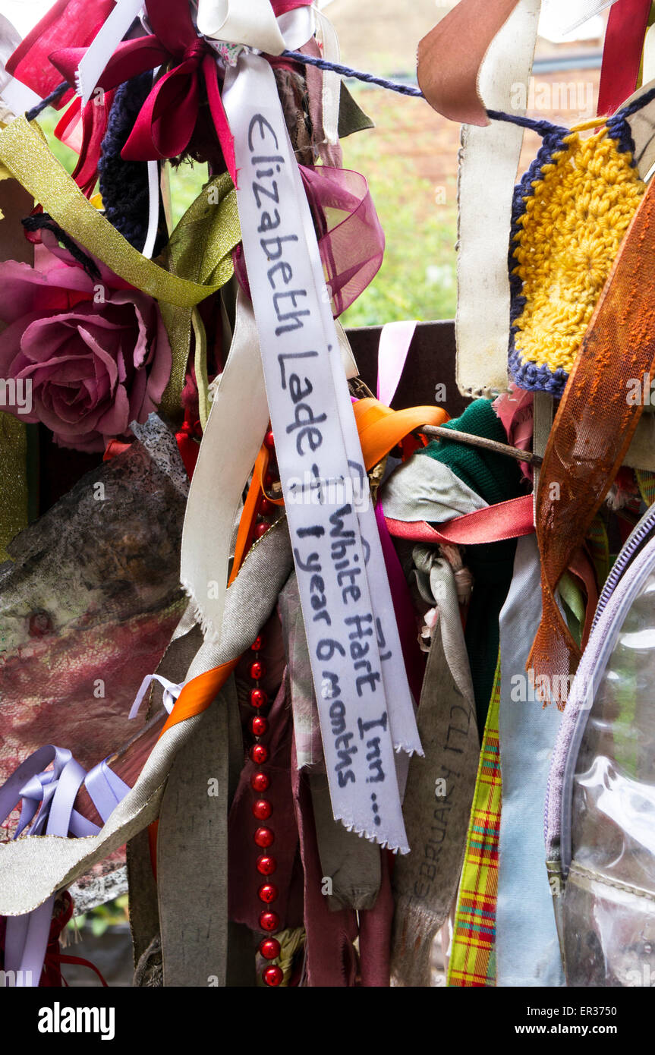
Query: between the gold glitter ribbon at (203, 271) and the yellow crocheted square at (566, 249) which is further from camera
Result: the gold glitter ribbon
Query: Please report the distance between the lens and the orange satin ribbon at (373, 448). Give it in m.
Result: 0.590 metres
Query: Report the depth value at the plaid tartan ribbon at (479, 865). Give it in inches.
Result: 23.0 inches
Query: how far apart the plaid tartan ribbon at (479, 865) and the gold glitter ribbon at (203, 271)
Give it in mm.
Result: 314 millimetres
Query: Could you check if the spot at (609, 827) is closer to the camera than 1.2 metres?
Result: yes
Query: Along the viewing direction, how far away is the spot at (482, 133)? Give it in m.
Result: 0.561 metres
